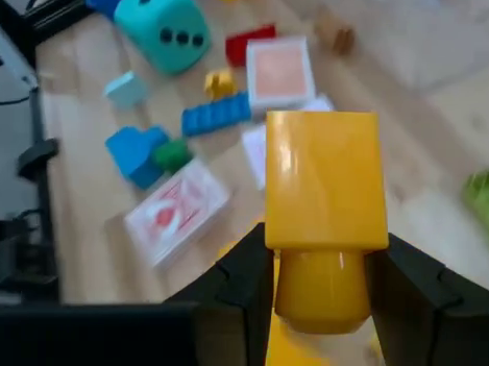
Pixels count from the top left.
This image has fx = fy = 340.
Query: how wide the white-and-red card near x=170, y=219 is, in mm? Tell me briefly.
Result: About 92mm across.
